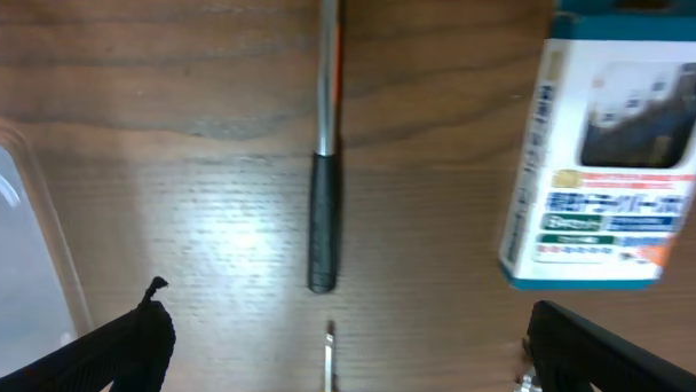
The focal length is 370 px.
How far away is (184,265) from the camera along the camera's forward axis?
0.21 m

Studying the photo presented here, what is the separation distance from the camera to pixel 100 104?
0.17 meters

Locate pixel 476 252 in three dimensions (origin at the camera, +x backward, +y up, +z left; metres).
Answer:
(-0.210, -0.032, -0.073)

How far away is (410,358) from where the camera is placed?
0.24 m

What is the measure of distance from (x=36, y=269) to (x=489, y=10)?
0.903 ft

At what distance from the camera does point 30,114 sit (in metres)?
0.18

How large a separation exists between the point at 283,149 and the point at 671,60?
6.64 inches

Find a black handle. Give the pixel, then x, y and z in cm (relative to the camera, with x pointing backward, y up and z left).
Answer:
(323, 237), at (-19.4, -2.2, 1.3)

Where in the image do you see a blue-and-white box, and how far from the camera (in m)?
[602, 151], 0.174 m

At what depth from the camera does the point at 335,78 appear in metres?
0.17

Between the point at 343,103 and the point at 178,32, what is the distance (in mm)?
79

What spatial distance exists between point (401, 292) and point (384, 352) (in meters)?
0.05

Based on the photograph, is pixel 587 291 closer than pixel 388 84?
No

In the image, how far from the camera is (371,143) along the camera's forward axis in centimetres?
18.3

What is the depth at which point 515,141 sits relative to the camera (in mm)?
184

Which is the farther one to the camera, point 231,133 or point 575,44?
point 231,133

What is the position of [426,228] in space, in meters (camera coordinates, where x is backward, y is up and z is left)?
(-0.203, -0.018, -0.043)

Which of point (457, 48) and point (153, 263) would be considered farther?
point (153, 263)

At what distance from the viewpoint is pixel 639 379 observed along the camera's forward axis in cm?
6.2
